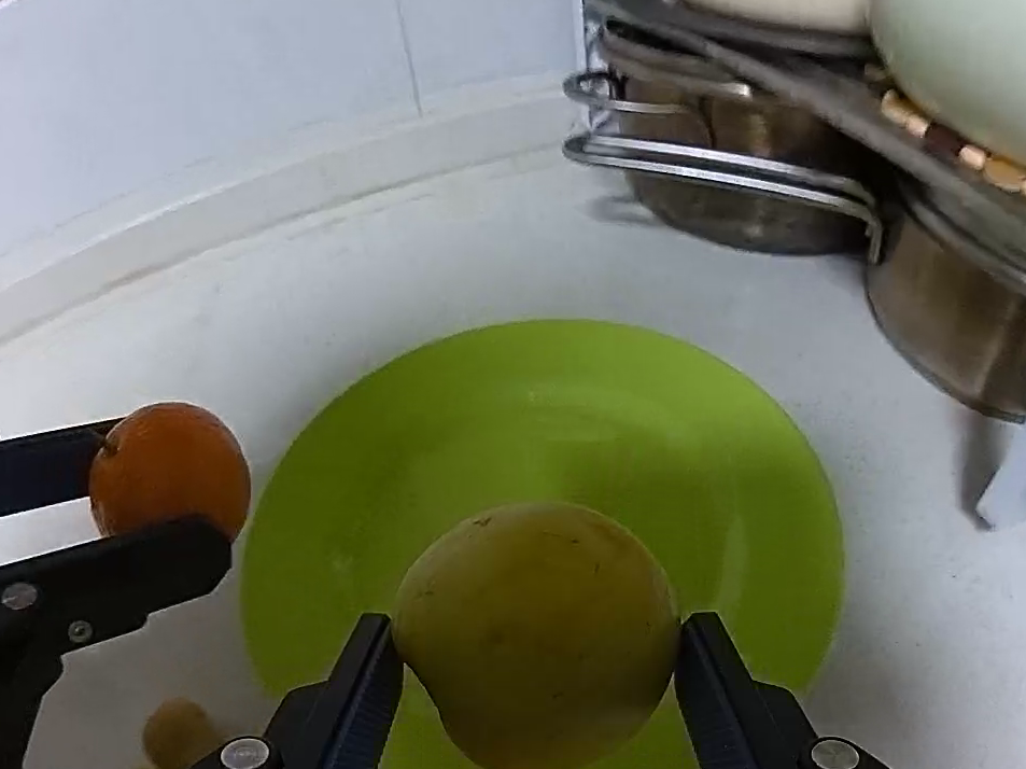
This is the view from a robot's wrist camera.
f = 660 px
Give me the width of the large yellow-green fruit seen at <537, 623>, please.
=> The large yellow-green fruit seen at <537, 623> has a width of 4.3 cm.
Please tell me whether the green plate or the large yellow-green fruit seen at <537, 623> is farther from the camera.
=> Looking at the green plate and the large yellow-green fruit seen at <537, 623>, the one further back is the green plate.
